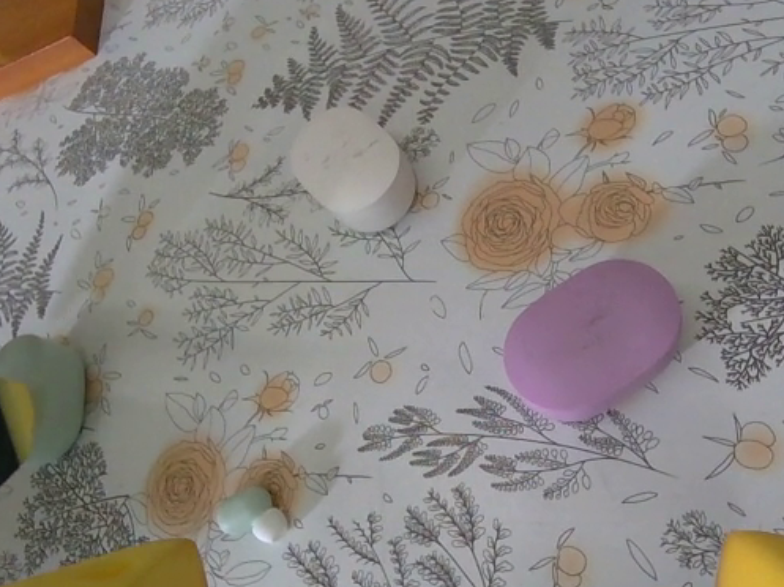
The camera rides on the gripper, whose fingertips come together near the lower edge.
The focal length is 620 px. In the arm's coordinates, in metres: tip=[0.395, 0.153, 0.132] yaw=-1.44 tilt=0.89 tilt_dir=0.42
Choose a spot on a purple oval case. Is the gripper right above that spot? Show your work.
Purple oval case: pixel (592, 338)
Where the gripper would land: (580, 579)
Gap right in the picture ≈ 0.014 m
Gap up in the picture ≈ 0.070 m
Picture right, in the arm's axes = (cos(yaw), sin(yaw)) = (cos(-1.44), sin(-1.44)) = (0.130, -0.991)
Picture up, in the arm's axes = (-sin(yaw), cos(yaw)) = (0.991, 0.130)
Move = gap right × picture right + gap up × picture up = 0.014 × (0.130, -0.991) + 0.070 × (0.991, 0.130) = (0.071, -0.005) m
Goal = tip + move = (0.395, 0.153) + (0.071, -0.005) = (0.466, 0.148) m
Distance to move = √(0.071² + (-0.005)²) = 0.071 m
Lined up (within 0.02 m)? 0.071 ≥ 0.02, so no
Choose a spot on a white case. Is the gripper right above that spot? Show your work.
White case: pixel (352, 168)
Where the gripper would land: (580, 579)
Gap right in the picture ≈ -0.072 m
Gap up in the picture ≈ 0.155 m
Picture right, in the arm's axes = (cos(yaw), sin(yaw)) = (cos(-1.44), sin(-1.44)) = (0.130, -0.991)
Picture up, in the arm's axes = (-sin(yaw), cos(yaw)) = (0.991, 0.130)
Move = gap right × picture right + gap up × picture up = -0.072 × (0.130, -0.991) + 0.155 × (0.991, 0.130) = (0.144, 0.092) m
Goal = tip + move = (0.395, 0.153) + (0.144, 0.092) = (0.539, 0.245) m
Distance to move = √(0.144² + 0.092²) = 0.171 m
Lined up (within 0.02 m)? 0.171 ≥ 0.02, so no
